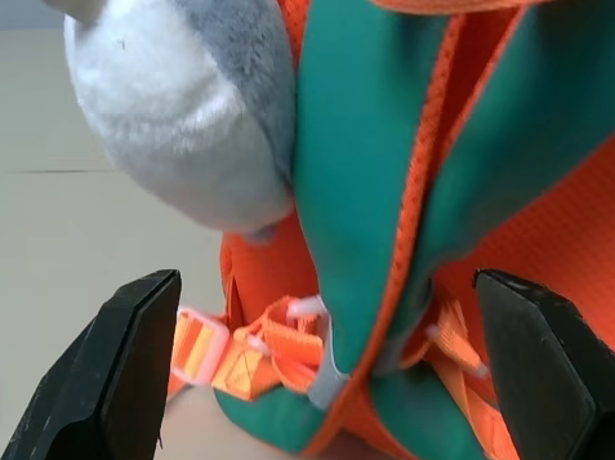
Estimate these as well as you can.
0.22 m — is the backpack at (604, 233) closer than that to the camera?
yes
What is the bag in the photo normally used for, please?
Carrying belongings
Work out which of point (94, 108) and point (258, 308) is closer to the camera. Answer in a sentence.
That would be point (94, 108).
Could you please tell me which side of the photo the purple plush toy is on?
The plush toy is actually grey and white, not purple, and it is on the upper left side.
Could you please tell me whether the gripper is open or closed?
The gripper is open.
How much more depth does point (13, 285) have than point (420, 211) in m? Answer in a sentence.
It's 0.275 m farther away.
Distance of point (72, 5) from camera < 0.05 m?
no
